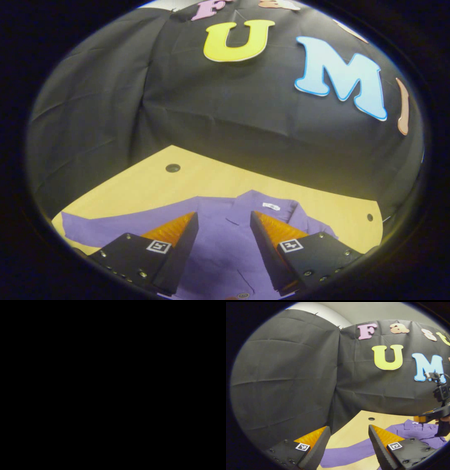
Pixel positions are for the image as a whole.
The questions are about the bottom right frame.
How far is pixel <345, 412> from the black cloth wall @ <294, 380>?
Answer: 819 millimetres
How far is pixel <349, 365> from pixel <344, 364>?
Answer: 98 millimetres
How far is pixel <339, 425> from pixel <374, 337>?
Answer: 1573 millimetres
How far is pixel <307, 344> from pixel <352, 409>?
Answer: 1059 millimetres
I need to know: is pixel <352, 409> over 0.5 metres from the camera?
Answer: yes
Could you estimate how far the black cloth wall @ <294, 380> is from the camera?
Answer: 707 millimetres
